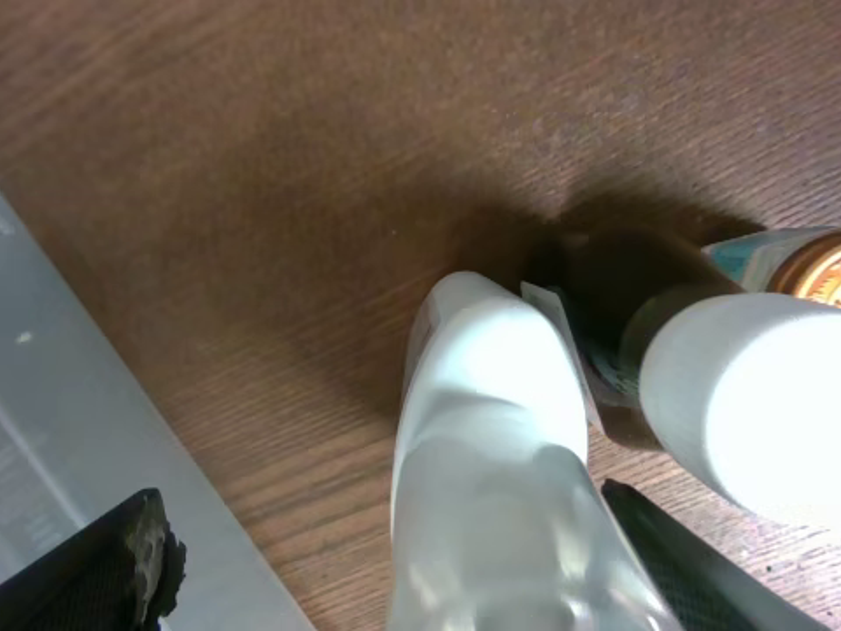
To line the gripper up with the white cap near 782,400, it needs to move 5.5 centimetres right.
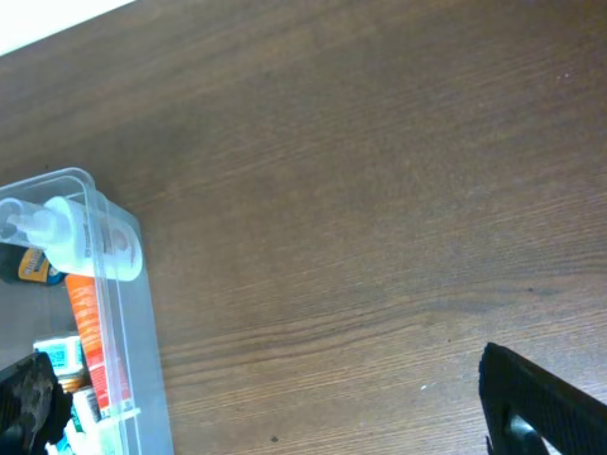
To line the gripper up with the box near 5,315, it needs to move 22.2 centimetres left.
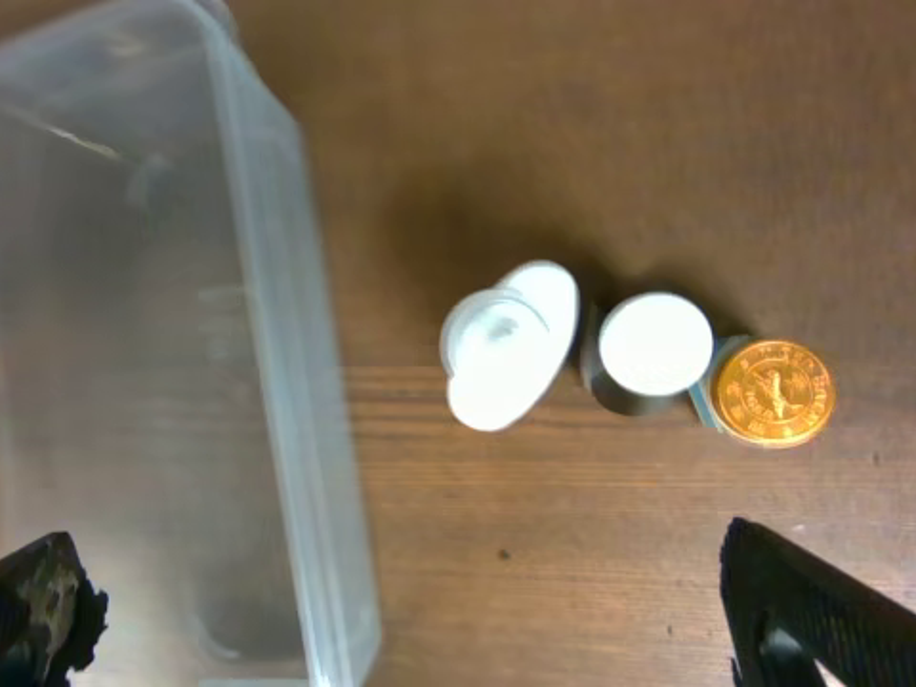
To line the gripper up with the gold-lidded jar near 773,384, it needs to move 14.4 centimetres right.
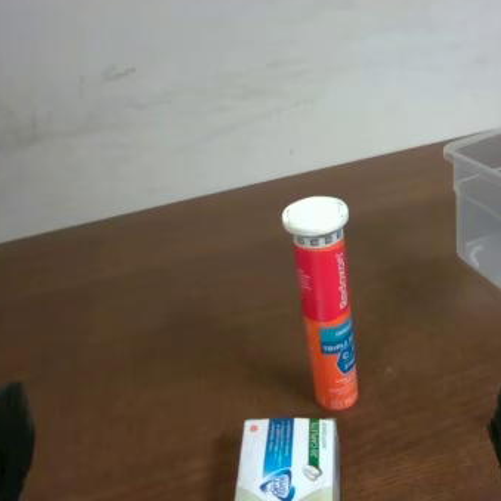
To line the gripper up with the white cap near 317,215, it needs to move 2.5 centimetres right.
